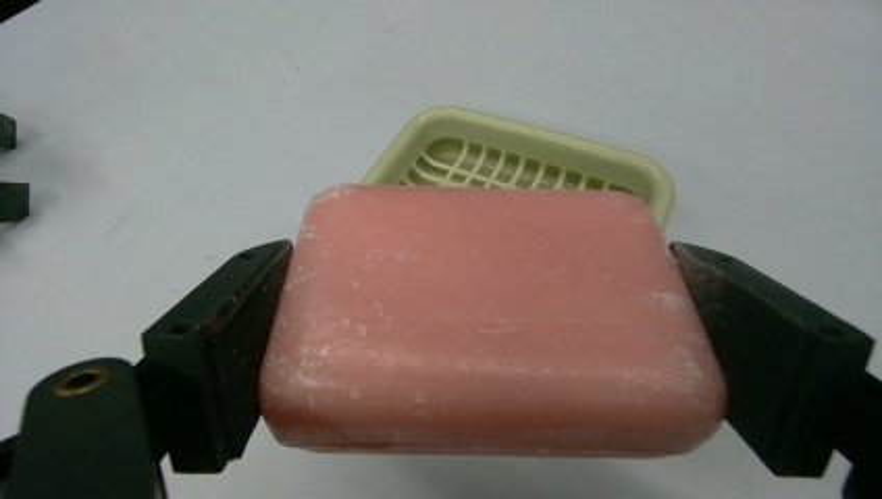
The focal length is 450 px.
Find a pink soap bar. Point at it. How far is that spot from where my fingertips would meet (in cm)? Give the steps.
Where the fingertips would meet: at (476, 275), depth ≈ 11.2 cm
Pink soap bar: at (487, 331), depth ≈ 7.4 cm
Forward = object depth - fingertip depth = 7.4 - 11.2 = -3.8 cm
Right of the fingertips ≈ -0.1 cm
Down from the fingertips ≈ 0.7 cm
Distance = √(forward² + right² + down²) = √((-3.8)² + (-0.1)² + 0.7²) = 3.9 cm
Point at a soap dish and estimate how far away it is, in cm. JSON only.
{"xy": [460, 148], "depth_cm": 22.5}
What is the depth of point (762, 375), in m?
0.069
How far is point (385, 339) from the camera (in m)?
0.072
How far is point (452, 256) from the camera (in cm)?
8.5
